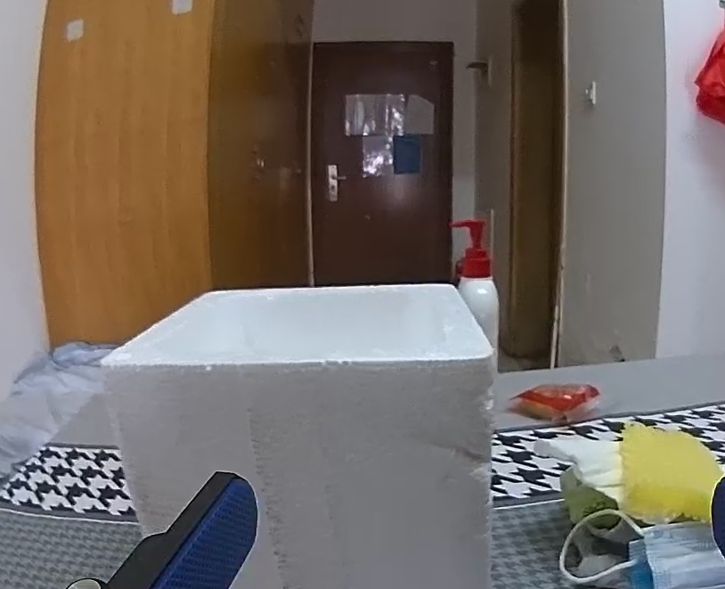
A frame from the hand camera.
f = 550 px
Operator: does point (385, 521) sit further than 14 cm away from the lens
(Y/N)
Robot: Y
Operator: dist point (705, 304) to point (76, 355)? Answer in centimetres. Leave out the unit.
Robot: 189.4
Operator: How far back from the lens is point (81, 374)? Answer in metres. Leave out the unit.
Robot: 1.389
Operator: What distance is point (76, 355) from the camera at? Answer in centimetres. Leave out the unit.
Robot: 148.8
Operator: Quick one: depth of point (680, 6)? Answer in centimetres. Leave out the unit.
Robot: 123.7
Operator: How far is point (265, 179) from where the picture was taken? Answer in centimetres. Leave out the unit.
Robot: 236.4
